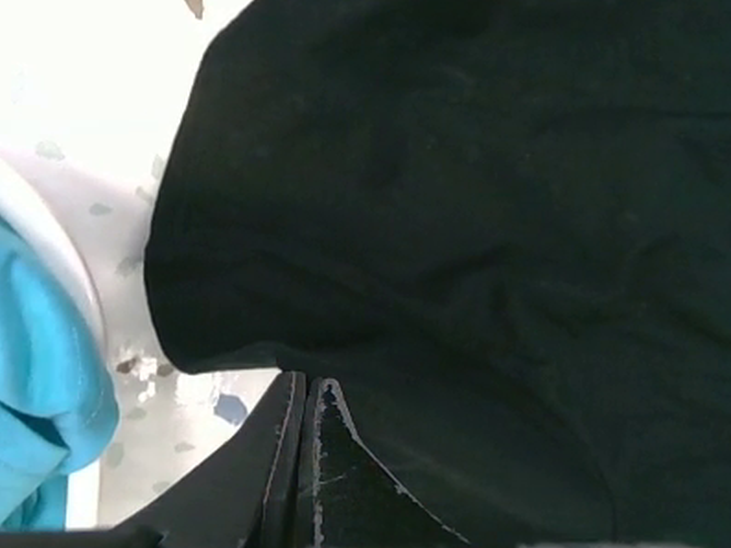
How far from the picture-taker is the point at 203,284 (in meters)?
0.284

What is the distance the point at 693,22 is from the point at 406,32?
0.121 meters

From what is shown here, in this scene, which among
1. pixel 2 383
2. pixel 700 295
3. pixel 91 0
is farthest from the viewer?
pixel 700 295

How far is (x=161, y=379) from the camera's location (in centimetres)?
29.4

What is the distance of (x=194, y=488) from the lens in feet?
0.289

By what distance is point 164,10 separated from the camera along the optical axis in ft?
0.905

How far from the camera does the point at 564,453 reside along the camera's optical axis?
309 mm

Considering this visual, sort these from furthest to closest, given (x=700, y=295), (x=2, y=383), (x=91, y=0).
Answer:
(x=700, y=295)
(x=91, y=0)
(x=2, y=383)

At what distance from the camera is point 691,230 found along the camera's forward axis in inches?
12.19

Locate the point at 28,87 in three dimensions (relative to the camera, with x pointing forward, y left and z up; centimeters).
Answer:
(27.4, 13.1, 7.3)

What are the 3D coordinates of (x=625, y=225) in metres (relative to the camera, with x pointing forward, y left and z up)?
(0.307, -0.110, 0.021)

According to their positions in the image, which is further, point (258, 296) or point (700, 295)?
point (700, 295)

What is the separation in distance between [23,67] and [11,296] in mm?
137

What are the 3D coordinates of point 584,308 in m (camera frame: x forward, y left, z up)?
(0.309, -0.093, -0.014)

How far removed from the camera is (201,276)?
285mm

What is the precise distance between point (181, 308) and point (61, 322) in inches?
3.99

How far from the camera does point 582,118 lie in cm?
29.9

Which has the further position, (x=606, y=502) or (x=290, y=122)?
(x=606, y=502)

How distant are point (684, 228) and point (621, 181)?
0.035 metres

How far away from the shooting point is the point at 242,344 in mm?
285

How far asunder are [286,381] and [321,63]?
179 mm

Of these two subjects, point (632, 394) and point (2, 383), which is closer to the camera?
point (2, 383)

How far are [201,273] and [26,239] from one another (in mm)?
94
